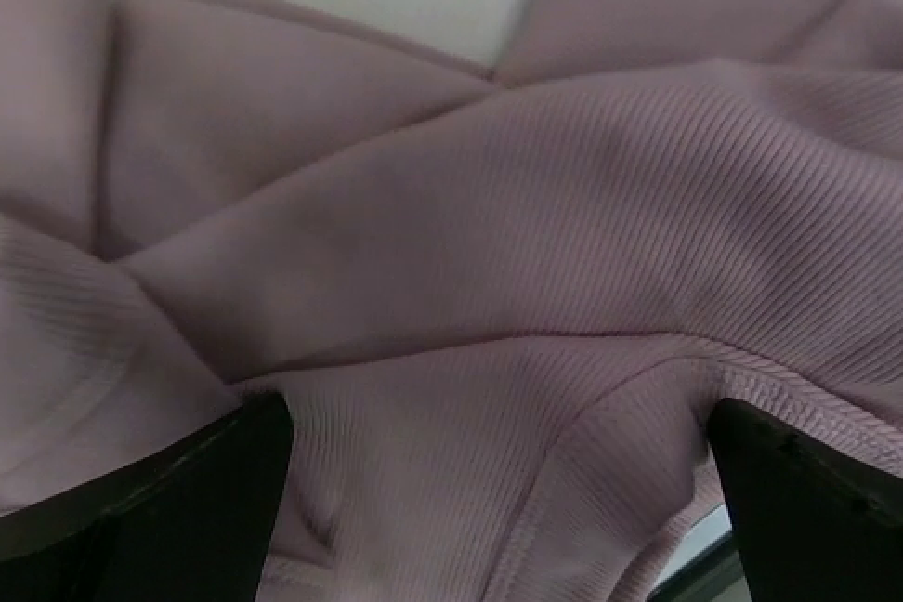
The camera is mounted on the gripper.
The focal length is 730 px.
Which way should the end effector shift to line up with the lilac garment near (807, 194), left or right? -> right
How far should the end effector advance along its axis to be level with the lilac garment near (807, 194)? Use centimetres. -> 1.6 cm
